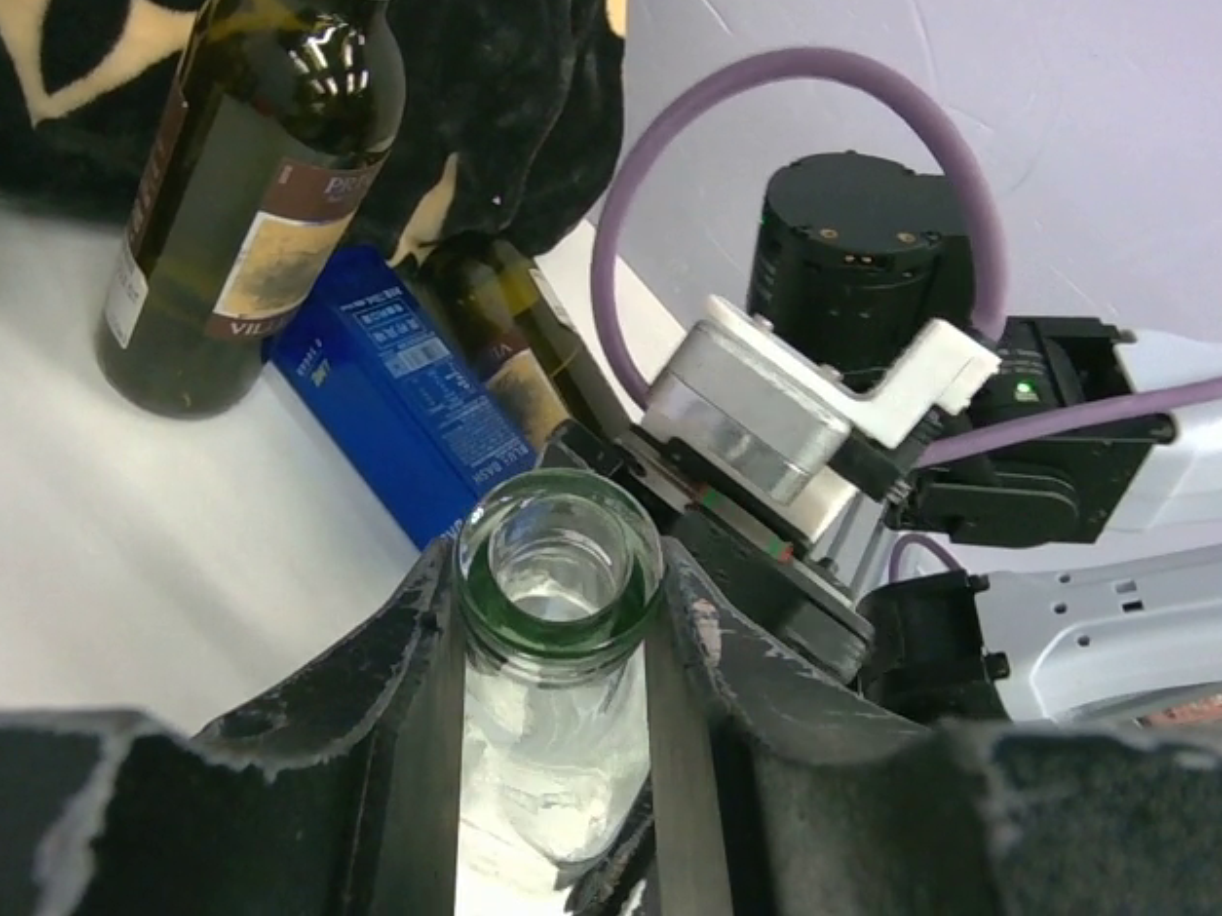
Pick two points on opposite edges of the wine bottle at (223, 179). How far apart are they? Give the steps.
Physical span ~ 7.3 cm
Edge pixels: (150, 155), (347, 221)
Apparent span = sqrt((347 - 150)**2 + (221 - 155)**2) = 208 px
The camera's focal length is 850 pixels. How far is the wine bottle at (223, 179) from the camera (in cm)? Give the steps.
Depth = focal length * physical span / apparent span = 850 * 7.3 / 208 = 29.8 cm
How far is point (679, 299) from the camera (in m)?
0.783
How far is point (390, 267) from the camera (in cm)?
45.2
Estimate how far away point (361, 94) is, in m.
0.286
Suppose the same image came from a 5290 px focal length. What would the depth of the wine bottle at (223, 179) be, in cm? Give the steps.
Depth = focal length * physical span / apparent span = 5290 * 7.3 / 208 = 185.7 cm
